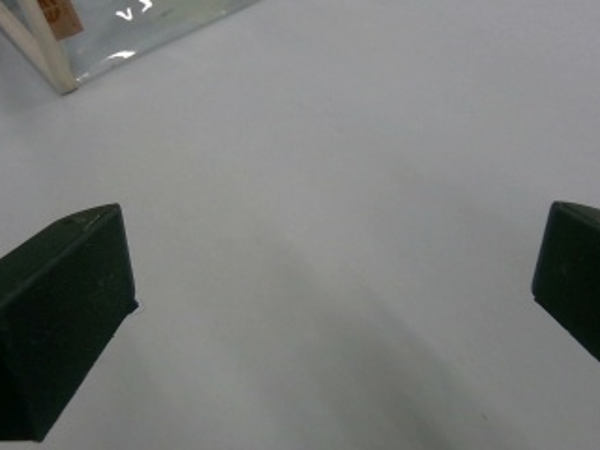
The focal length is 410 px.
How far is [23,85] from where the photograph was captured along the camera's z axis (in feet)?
0.81

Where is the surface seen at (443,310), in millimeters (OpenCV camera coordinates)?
(52, 31, 147)

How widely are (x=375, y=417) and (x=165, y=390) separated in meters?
0.07

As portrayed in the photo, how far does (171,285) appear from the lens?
0.16 metres

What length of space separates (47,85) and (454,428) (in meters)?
0.28

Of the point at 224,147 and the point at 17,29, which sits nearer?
the point at 224,147

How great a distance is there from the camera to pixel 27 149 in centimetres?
21.4

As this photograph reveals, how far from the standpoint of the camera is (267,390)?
0.14 meters

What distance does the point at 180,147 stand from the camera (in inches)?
8.12

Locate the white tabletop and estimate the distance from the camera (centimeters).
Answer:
(329,141), 19.9 centimeters

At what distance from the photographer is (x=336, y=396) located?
0.14 meters

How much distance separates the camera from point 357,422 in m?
0.13

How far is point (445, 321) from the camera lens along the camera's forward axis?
0.14m

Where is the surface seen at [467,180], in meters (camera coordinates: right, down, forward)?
(0.074, -0.019, 0.178)

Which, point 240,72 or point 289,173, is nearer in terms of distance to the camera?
point 289,173

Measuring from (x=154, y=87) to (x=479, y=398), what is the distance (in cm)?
22.3

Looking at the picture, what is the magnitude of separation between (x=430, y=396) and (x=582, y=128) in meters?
0.15

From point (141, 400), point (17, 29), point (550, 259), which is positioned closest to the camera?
point (550, 259)
